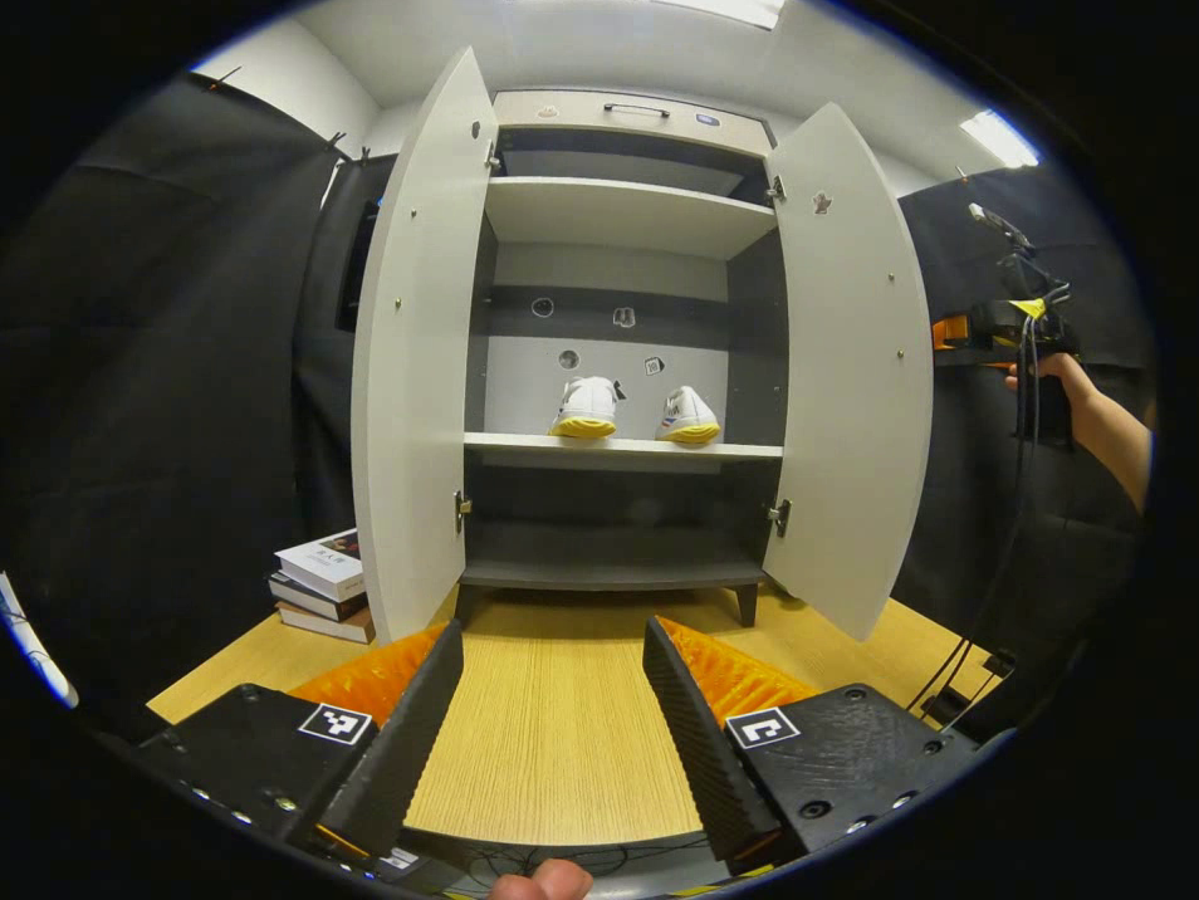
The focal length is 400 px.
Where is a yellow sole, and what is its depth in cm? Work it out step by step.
Position in the image: (576, 426)
Opposite edges: (552, 428), (615, 428)
Size in pixels = 615 - 552 = 63 px
Physical size ≈ 7.3 cm
Distance from the camera = focal length * physical size / size in pixels = 400 * 7.3 / 63 = 46.3 cm
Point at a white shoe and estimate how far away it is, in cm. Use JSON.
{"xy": [688, 424], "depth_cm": 46.2}
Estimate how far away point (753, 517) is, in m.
0.58
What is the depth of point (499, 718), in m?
0.35
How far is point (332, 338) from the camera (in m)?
0.80
